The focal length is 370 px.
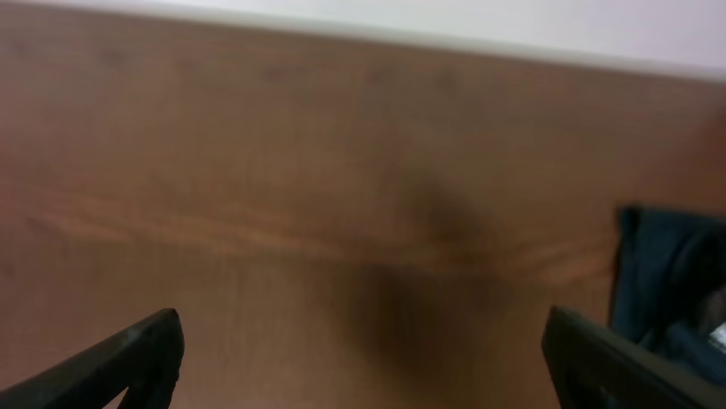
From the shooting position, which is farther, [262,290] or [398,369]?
[262,290]

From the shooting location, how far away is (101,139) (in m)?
0.38

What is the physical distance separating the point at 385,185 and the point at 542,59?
333mm

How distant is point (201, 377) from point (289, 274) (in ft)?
0.32

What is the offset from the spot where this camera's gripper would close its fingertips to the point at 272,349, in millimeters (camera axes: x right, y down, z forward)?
(-66, 76, 185)

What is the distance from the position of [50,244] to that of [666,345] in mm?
502

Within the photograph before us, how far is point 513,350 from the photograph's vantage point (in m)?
0.29

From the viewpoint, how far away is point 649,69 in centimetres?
52.5

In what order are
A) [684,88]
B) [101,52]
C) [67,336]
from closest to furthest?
[67,336], [101,52], [684,88]

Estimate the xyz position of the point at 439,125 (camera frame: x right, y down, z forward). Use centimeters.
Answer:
(9.3, -9.0, 42.8)

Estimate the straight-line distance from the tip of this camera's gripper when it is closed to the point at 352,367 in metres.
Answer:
0.20

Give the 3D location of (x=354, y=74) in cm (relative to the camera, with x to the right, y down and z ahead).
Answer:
(-0.7, -16.3, 46.6)

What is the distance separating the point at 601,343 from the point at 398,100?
40.2 cm

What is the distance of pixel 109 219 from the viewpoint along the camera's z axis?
1.076 ft

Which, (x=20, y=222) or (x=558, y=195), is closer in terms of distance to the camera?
(x=20, y=222)

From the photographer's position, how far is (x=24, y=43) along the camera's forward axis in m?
0.45

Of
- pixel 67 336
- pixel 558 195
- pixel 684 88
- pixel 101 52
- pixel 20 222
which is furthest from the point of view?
pixel 684 88

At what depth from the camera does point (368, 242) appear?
337 mm

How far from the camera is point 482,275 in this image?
32.8 centimetres

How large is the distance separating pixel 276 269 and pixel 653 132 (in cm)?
48.3

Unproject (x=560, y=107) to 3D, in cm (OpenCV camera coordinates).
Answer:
(25.6, -12.2, 46.6)

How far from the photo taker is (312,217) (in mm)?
346

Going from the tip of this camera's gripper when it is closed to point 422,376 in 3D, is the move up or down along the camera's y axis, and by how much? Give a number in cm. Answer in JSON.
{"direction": "down", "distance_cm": 9.6}

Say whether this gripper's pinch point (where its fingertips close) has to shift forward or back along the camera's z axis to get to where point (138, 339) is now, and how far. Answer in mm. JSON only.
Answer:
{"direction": "back", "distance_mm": 17}

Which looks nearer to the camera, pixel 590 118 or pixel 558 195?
pixel 558 195

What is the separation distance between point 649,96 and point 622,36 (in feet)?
0.29

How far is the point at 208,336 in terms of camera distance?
280 mm
